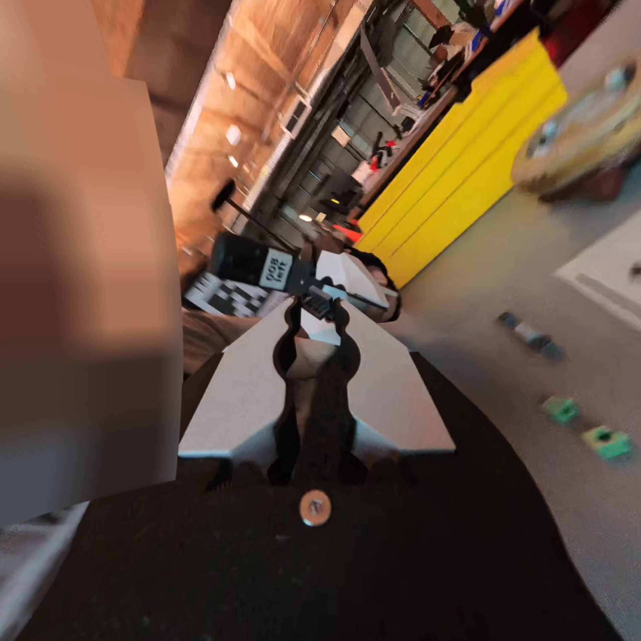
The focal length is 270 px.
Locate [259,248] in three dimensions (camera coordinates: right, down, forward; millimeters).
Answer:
(-60, -70, 261)

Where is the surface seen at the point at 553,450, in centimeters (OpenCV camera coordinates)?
(11.2, 6.3, 13.0)

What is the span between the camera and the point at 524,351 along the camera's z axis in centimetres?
17.6

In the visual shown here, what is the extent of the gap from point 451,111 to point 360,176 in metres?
4.046

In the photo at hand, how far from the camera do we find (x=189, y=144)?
4366mm

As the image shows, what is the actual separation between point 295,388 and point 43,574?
1.182 feet

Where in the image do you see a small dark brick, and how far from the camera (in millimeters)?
[316,305], 160 millimeters

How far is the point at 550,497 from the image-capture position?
120 millimetres

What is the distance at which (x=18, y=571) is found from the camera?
170 millimetres

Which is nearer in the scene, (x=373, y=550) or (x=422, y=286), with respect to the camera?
(x=373, y=550)

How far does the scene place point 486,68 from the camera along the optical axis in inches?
128.70

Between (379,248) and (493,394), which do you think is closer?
(493,394)

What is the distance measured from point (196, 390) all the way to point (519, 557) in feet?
0.262

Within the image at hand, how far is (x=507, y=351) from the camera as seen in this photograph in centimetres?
18.7

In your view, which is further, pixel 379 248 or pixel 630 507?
pixel 379 248

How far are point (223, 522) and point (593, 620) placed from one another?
6.0cm

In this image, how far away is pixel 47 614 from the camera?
42 mm

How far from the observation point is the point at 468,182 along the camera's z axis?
1.068ft
